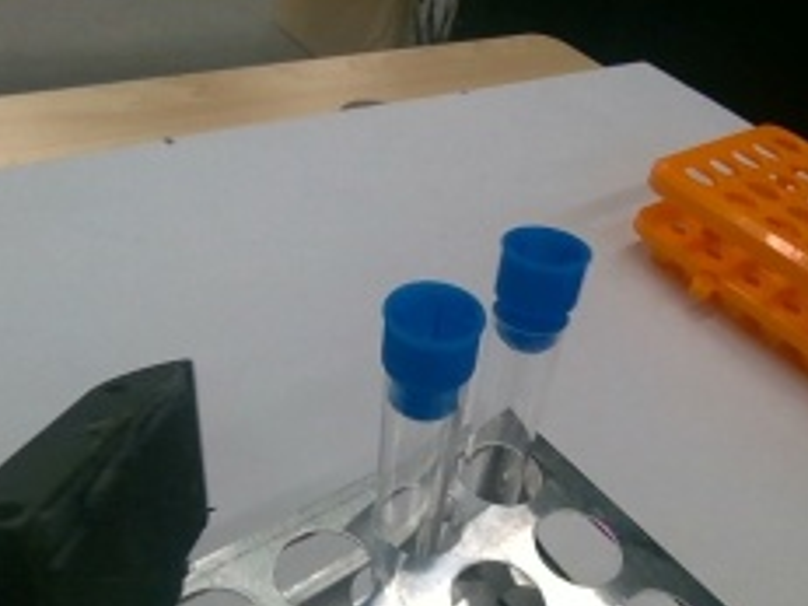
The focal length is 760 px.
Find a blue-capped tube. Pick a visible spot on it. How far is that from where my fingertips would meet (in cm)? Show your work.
Where the fingertips would meet: pixel (500, 402), depth ≈ 11.2 cm
Blue-capped tube: pixel (431, 310), depth ≈ 12.2 cm
Ahead = object depth - fingertip depth = 12.2 - 11.2 = 1.0 cm
Right of the fingertips ≈ -1.0 cm
Down from the fingertips ≈ -1.5 cm
Total distance = sqrt(ahead^2 + right^2 + down^2) = sqrt(1.0^2 + (-1.0)^2 + (-1.5)^2) = 2.1 cm
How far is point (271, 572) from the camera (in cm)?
13.9
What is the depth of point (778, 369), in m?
0.344
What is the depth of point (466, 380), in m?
0.125
